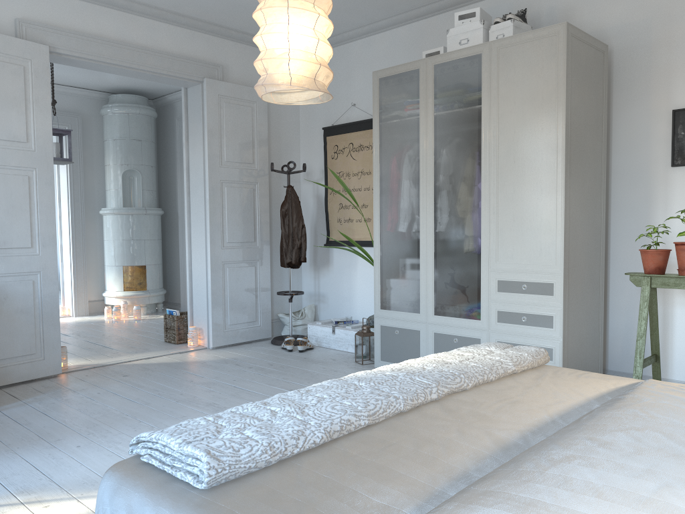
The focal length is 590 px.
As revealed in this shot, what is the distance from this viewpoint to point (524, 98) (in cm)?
349

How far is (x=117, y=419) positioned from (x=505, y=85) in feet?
9.74

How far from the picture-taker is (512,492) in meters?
1.00

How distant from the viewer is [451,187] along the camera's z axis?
6.54 metres

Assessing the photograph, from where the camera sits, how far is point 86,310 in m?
7.46

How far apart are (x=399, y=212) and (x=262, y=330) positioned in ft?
7.12

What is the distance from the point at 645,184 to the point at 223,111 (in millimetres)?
3407

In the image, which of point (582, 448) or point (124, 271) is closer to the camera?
point (582, 448)

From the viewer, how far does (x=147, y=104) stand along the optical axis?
24.5 ft

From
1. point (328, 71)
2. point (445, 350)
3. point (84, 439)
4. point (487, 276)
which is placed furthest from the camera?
point (445, 350)

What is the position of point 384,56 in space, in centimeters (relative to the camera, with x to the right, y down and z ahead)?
(36, -183, 515)

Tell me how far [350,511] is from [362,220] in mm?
4449

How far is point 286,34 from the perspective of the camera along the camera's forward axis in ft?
7.64

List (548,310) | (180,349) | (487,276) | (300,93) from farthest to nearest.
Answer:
(180,349)
(487,276)
(548,310)
(300,93)

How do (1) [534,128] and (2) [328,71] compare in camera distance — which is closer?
(2) [328,71]

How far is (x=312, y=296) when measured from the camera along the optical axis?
5954 millimetres

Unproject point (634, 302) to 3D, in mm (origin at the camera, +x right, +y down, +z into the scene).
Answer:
(1882, 221, 3822)

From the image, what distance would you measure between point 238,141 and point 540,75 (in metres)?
2.82

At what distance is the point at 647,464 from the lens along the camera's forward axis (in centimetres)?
105

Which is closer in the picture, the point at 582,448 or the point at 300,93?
the point at 582,448

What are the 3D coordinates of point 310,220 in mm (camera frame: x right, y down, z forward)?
(-324, -472, 5917)

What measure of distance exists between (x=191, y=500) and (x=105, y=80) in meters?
6.85

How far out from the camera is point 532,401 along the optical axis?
5.36ft
